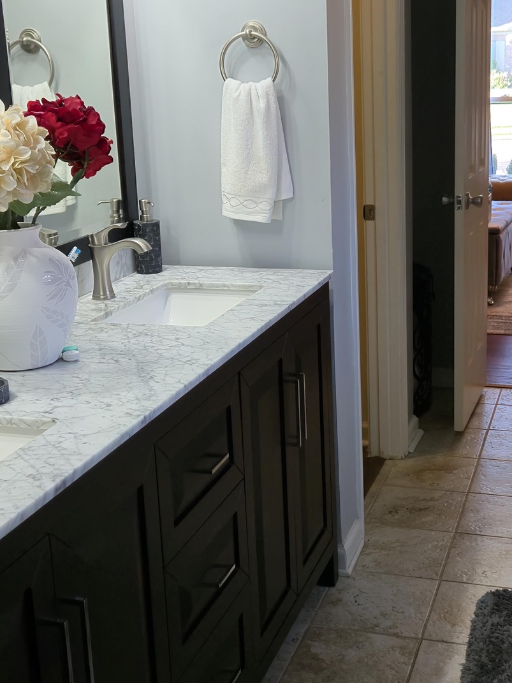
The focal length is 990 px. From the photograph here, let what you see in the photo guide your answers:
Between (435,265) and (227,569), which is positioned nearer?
(227,569)

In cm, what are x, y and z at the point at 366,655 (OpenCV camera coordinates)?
(28, 78, 250)

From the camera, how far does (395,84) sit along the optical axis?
131 inches

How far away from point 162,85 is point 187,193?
300mm

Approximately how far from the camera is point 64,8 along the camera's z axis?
92.8 inches

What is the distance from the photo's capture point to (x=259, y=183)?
257 cm

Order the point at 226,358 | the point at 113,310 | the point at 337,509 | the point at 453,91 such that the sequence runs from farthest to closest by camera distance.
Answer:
the point at 453,91
the point at 337,509
the point at 113,310
the point at 226,358

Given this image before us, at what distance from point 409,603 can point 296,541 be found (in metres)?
0.46

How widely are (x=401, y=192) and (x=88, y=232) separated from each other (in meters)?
1.32

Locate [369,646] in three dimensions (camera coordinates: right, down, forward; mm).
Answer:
(290, 771, 2532)

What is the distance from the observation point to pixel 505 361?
474cm

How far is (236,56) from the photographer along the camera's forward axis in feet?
8.56

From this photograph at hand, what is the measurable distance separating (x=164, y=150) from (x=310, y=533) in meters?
1.11

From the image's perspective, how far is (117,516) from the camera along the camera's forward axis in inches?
61.6

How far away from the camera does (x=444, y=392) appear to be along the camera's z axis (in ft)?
14.5

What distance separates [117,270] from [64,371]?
0.81m

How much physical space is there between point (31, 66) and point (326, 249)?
2.93 ft

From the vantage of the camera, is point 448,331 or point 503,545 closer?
point 503,545

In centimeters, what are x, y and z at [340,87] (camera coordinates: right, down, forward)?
(23, -69, 264)

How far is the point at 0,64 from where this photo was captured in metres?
2.13

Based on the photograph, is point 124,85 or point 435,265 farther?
point 435,265

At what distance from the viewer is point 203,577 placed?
1.92 meters

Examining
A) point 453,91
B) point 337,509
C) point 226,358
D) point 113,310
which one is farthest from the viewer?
point 453,91
